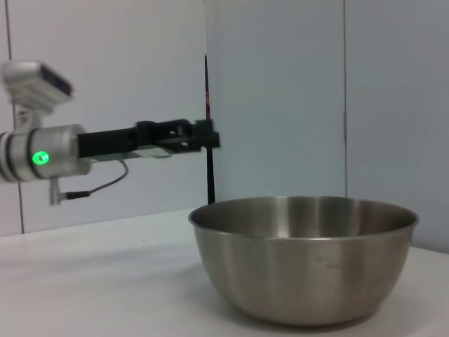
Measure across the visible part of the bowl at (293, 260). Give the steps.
Physical size ≈ 18.0 cm
Opposite edges: (202, 261), (404, 261)
Size in pixels = 404 − 202 = 202 px
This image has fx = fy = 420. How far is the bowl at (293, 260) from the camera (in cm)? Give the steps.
Distance from the camera = focal length × physical size ÷ size in pixels = 420 × 18.0 ÷ 202 = 37.4 cm
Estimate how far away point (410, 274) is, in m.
0.51
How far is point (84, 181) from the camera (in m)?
0.85
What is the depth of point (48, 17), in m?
0.78
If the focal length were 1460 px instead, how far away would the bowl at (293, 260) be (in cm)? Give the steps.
Distance from the camera = focal length × physical size ÷ size in pixels = 1460 × 18.0 ÷ 202 = 130.1 cm
